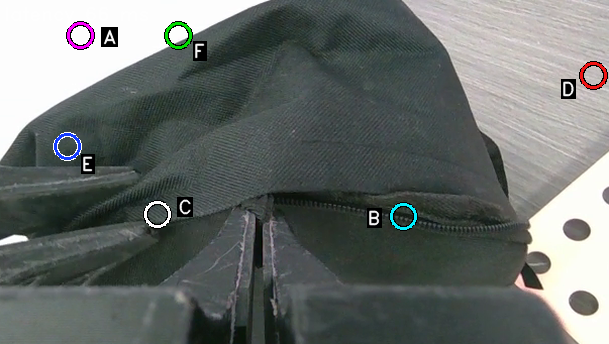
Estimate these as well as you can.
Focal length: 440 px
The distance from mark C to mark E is 0.058 metres.
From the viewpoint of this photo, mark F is 0.615 metres away.
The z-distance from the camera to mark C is 0.155 metres.
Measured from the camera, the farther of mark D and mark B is mark D.
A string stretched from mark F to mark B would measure 0.544 metres.
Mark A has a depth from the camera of 0.520 metres.
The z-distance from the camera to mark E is 0.177 metres.
